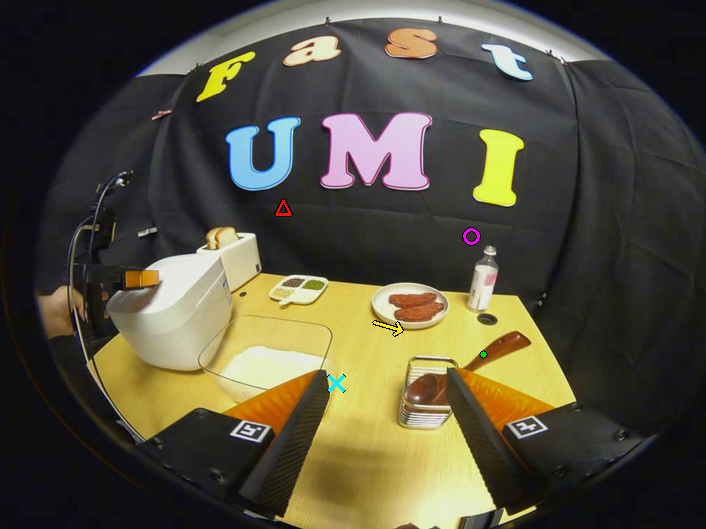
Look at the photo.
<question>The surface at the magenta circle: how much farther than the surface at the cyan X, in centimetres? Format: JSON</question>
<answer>{"result_cm": 36.6}</answer>
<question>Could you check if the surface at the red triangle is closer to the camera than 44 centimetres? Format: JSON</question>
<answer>{"result": false}</answer>
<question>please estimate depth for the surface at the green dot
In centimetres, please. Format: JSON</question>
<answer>{"result_cm": 21.9}</answer>
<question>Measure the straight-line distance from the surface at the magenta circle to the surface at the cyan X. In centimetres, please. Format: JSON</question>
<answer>{"result_cm": 67.3}</answer>
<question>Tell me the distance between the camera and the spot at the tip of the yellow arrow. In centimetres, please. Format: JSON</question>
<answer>{"result_cm": 52.2}</answer>
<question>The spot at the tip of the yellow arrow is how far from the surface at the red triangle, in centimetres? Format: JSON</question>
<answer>{"result_cm": 62.7}</answer>
